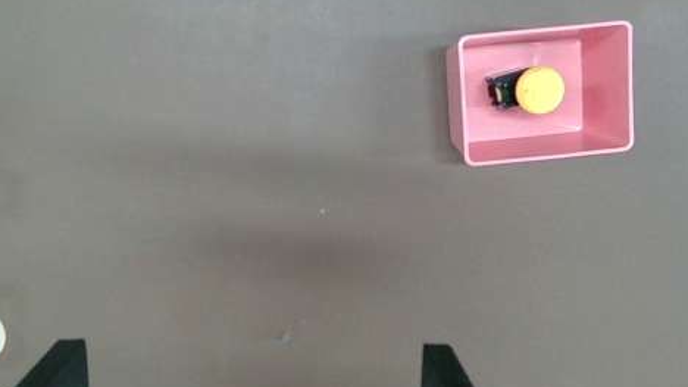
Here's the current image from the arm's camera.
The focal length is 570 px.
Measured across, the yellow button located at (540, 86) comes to 38 millimeters.
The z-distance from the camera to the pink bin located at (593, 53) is 514 millimeters.
